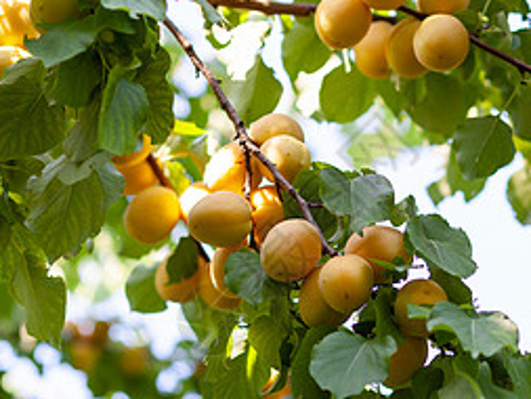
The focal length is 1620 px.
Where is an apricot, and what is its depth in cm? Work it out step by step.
Location: (221, 219)
Edges: (187, 225), (250, 213)
Apparent span = √((250 - 187)² + (225 - 213)²) = 64 px
Real span ≈ 4.0 cm
Depth = focal length × real span / apparent span = 1620 × 4.0 / 64 = 101.2 cm
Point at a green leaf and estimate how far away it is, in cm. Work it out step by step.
Location: (22, 114)
Edges: (19, 156), (26, 59)
Apparent span = √((26 - 19)² + (156 - 59)²) = 97 px
Real span ≈ 5.9 cm
Depth = focal length × real span / apparent span = 1620 × 5.9 / 97 = 98.5 cm
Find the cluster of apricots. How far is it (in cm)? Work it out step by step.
Location: (406, 34)
Edges: (315, 13), (464, 26)
Apparent span = √((464 - 315)² + (26 - 13)²) = 150 px
Real span ≈ 10.9 cm
Depth = focal length × real span / apparent span = 1620 × 10.9 / 150 = 117.7 cm
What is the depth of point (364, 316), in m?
0.949
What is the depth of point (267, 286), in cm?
96.8
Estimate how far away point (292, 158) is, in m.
1.046
